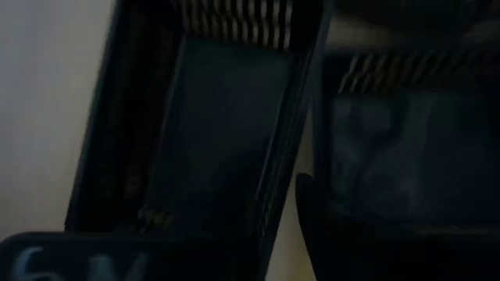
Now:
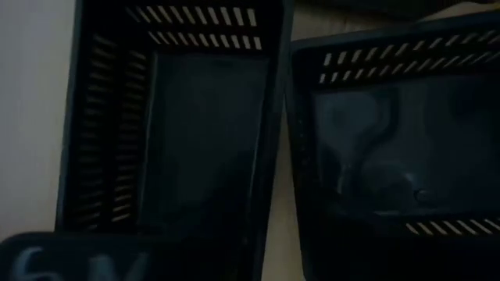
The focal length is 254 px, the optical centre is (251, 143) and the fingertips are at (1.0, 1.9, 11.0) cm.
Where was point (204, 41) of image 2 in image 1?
[234, 30]
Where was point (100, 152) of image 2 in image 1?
[120, 132]
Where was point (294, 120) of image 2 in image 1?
[318, 125]
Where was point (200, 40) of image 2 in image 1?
[231, 29]
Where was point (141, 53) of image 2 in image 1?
[172, 34]
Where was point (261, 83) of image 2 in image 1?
[283, 82]
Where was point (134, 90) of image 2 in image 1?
[160, 71]
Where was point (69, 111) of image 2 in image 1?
[98, 89]
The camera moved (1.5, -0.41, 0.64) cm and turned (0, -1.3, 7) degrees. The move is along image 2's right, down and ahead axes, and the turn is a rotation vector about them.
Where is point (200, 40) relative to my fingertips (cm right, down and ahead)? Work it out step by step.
Same point in image 1: (231, 29)
Lens distortion: small
Corrected for the turn = (231, 29) rotated by (0, 1.3, -7) degrees = (223, 32)
Shift in x = 223 - 200 = 23 px
Pixels from centre = 223 - 251 = -28 px
Depth = (focal length × move right - pixels from centre × move ahead) / shift = (254 × 1.5 - (-28) × 0.64) / 23 = (381 - (-17.92)) / 23 = 398.92 / 23 = 17.3 cm
Right of the camera = (x - centre x) × depth / focal length = (200 - 251) × 17.3 / 254 = -3.5 cm
Down from the camera = (y - centre y) × depth / focal length = (40 - 143) × 17.3 / 254 = -7.0 cm
Offset = (right, down, depth) - fingertips = (-3.5, -7.0, 17.3) - (1.0, 1.9, 11.0) = (-4.5, -8.9, 6.3) cm
Would the fingertips close on that exact spot? no
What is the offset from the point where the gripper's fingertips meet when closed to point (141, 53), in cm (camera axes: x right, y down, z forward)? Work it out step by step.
Same point in image 1: (172, 34)
Lens distortion: small
Corrected for the turn = (172, 34) rotated by (0, 1.3, -7) degrees = (166, 45)
Shift in x = 166 - 141 = 25 px
Pixels from centre = 166 - 251 = -85 px
Depth = (focal length × move right - pixels from centre × move ahead) / shift = (254 × 1.5 - (-85) × 0.64) / 25 = (381 - (-54.4)) / 25 = 435.4 / 25 = 17.4 cm
Right of the camera ≈ -7.7 cm
Down from the camera ≈ -6.2 cm
Offset = (right, down, depth) - fingertips = (-7.7, -6.2, 17.4) - (1.0, 1.9, 11.0) = (-8.7, -8.1, 6.4) cm
Would the fingertips close on that exact spot? no
